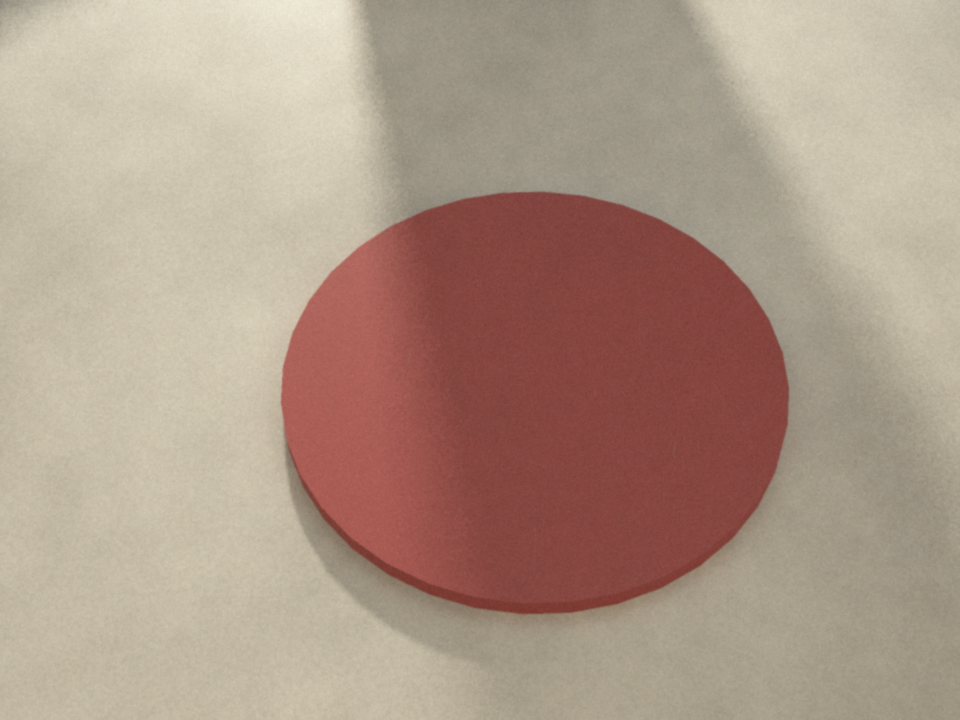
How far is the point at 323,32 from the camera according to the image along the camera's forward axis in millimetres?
359

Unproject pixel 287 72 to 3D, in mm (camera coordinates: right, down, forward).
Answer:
(-43, -64, 351)

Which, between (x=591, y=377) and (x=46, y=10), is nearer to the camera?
(x=591, y=377)

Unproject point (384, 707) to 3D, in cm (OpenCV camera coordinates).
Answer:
(-1.6, 5.8, 25.9)

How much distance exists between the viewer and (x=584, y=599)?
0.266m

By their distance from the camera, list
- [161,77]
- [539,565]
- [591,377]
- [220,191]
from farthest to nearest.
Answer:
[161,77], [220,191], [591,377], [539,565]

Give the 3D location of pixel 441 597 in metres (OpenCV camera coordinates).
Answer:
(-0.007, 0.041, 0.271)

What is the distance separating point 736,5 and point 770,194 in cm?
6.0

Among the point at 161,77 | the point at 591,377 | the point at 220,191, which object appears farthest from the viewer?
the point at 161,77

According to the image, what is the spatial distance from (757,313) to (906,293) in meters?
0.032

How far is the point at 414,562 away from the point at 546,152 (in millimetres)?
105

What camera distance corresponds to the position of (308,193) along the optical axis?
0.329 meters

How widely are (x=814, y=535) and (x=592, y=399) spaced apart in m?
0.047

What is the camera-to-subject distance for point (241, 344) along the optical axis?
0.305 meters

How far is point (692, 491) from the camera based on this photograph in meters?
0.279

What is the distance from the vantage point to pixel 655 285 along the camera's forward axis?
1.009ft

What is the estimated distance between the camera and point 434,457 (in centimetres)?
28.4

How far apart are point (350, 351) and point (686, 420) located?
6.5 cm

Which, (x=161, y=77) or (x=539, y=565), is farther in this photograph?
(x=161, y=77)

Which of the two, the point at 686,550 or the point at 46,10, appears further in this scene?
the point at 46,10

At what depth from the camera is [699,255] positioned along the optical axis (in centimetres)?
31.2

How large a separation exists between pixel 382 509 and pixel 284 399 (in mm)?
31

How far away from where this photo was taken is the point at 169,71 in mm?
352
